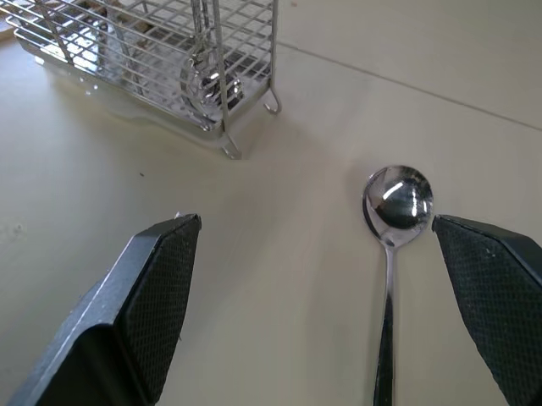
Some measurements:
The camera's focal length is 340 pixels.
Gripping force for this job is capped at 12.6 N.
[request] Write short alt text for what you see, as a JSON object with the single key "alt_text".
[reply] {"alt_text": "A metal spoon lies on a pale surface between two dark gripper fingers, with a wire basket behind it."}
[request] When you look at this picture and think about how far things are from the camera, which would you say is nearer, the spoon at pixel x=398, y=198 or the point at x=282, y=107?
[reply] Comparing the spoon at pixel x=398, y=198 with the point at x=282, y=107, the nearer to the camera is the spoon at pixel x=398, y=198.
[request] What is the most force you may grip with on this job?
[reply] 12.6 N
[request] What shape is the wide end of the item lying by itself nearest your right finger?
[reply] Rounded oval
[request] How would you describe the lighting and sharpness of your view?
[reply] Dim, soft light; slightly soft focus
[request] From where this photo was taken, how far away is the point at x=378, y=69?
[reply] Relative to the camera, the point at x=378, y=69 sits at a depth of 30.6cm.
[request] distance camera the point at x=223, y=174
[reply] The depth of the point at x=223, y=174 is 22.9cm.
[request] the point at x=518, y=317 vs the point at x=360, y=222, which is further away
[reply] As for the point at x=518, y=317 and the point at x=360, y=222, the farther away is the point at x=360, y=222.
